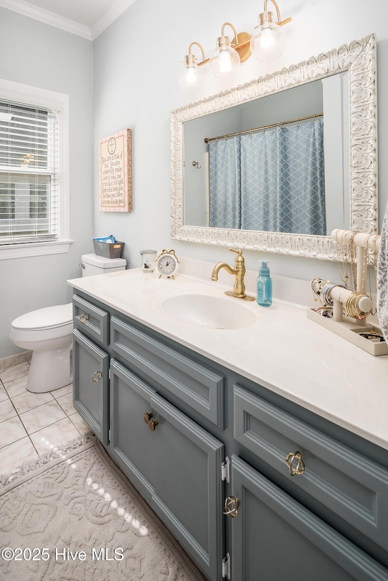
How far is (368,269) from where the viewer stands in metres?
1.13

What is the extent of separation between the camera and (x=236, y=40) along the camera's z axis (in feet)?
4.78

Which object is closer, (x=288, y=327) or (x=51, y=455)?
(x=288, y=327)

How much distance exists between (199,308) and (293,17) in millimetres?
1246

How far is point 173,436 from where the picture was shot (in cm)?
109

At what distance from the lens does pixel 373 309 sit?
3.69 feet

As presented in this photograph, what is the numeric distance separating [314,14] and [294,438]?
147 cm

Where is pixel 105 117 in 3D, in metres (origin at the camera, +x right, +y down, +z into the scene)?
(-0.71, -1.39, 2.58)

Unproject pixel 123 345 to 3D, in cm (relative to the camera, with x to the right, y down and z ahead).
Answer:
(-29, 23, 135)

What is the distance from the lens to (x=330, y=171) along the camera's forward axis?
3.92 feet

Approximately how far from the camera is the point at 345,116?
44.8 inches

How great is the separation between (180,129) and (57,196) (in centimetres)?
140

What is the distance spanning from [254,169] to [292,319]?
0.72m

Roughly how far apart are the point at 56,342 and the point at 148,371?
1288 mm

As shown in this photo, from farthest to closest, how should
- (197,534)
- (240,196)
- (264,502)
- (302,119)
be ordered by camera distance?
(240,196) → (302,119) → (197,534) → (264,502)

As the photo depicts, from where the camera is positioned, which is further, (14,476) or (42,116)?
(42,116)

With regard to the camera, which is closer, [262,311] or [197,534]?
[197,534]

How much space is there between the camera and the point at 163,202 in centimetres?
203

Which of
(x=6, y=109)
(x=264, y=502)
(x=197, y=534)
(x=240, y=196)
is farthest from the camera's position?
(x=6, y=109)

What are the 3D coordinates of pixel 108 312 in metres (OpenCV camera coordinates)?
(-0.39, 0.10, 1.44)

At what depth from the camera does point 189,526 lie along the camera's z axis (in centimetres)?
105

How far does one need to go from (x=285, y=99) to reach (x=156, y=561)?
1.85 metres

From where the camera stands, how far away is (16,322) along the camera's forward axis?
7.21 ft
